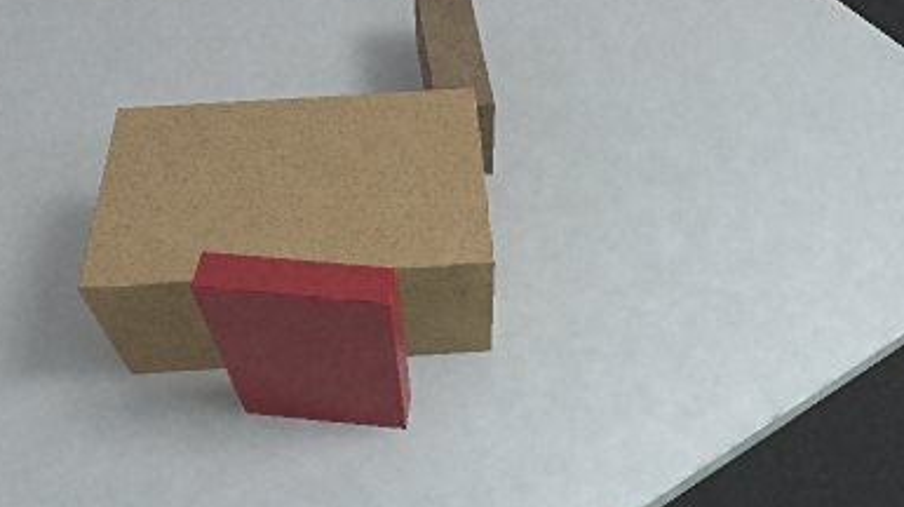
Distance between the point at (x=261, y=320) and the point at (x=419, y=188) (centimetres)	12.0
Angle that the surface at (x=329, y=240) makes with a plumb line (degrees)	90
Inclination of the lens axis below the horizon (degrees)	54
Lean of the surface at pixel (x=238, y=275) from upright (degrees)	90
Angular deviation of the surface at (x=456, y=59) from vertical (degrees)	90
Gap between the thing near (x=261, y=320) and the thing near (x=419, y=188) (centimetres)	1.0
